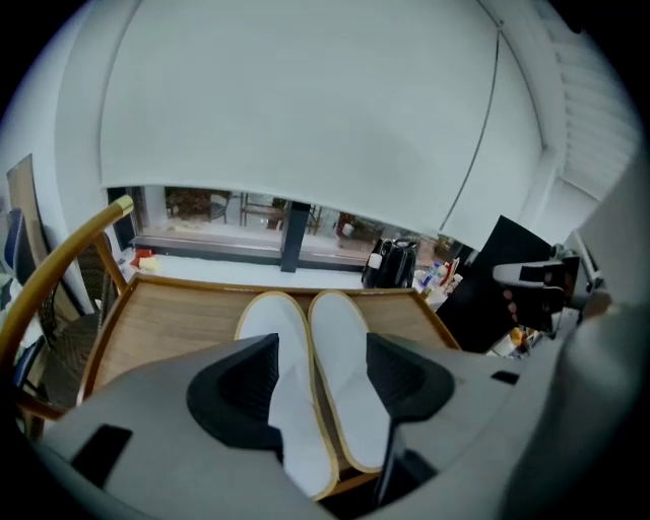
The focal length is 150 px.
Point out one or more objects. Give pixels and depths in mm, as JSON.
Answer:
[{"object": "white slipper", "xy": [271, 328], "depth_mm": 165}]

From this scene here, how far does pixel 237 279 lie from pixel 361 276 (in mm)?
680

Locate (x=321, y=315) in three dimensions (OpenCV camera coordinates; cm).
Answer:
(-0.5, 9.1, 24.5)

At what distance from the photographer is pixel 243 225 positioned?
0.843 m

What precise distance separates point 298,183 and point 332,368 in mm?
532

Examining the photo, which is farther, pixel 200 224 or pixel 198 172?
pixel 200 224

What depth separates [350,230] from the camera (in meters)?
1.054

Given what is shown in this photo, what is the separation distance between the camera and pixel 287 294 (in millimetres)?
273

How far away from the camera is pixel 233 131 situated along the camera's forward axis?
13.64 inches

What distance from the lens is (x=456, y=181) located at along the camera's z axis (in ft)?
2.069

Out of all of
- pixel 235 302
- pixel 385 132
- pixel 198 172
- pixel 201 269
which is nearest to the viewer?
pixel 235 302

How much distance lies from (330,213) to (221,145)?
0.689 meters

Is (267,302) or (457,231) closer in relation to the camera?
(267,302)

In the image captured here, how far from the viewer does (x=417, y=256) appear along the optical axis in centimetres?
136.5

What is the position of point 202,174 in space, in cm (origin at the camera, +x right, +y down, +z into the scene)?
(-40.5, -28.7, 39.0)

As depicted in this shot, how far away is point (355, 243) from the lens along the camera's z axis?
1103 millimetres

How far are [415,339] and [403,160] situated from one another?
2.103 ft

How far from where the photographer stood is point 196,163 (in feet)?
1.189
